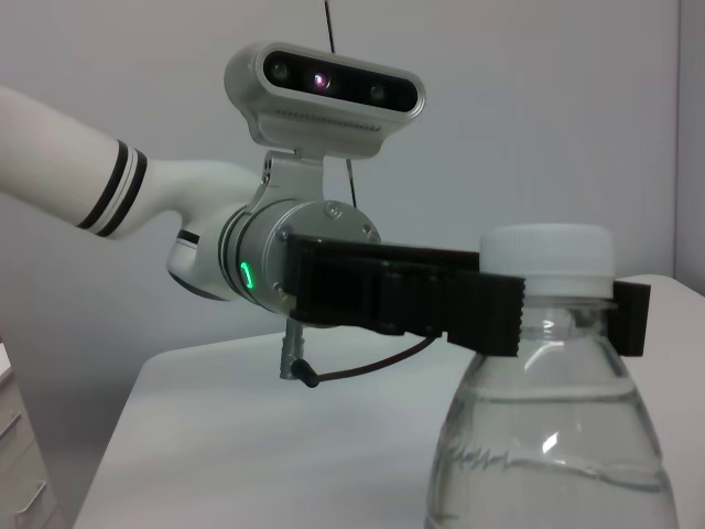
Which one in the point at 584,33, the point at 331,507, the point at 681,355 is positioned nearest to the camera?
the point at 331,507

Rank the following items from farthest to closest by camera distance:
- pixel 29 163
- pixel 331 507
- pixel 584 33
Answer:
1. pixel 584 33
2. pixel 331 507
3. pixel 29 163

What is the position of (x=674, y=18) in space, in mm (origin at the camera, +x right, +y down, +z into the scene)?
(328, -258, 700)

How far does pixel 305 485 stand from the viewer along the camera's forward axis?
48.2cm

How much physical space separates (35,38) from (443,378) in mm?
497

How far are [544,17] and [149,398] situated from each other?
0.55 metres

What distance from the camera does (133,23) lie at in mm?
643

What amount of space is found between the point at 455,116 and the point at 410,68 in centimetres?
7.0

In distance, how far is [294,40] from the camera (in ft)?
2.19

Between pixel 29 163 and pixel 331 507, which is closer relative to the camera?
pixel 29 163

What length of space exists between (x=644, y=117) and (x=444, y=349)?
0.34m

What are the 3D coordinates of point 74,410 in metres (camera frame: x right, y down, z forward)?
(-0.321, 0.162, 0.757)

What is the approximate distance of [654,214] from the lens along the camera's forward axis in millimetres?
772

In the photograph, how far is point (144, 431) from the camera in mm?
580

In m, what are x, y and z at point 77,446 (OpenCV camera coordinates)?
(-0.324, 0.208, 0.773)

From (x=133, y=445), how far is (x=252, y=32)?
15.78 inches

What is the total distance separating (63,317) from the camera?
0.72 metres

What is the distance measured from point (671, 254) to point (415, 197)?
0.31m

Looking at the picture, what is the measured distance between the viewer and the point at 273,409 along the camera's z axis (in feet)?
1.93

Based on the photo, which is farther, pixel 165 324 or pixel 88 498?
pixel 165 324

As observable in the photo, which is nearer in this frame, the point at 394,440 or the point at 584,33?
the point at 394,440

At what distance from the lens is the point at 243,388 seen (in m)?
0.63

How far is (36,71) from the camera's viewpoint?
25.40 inches
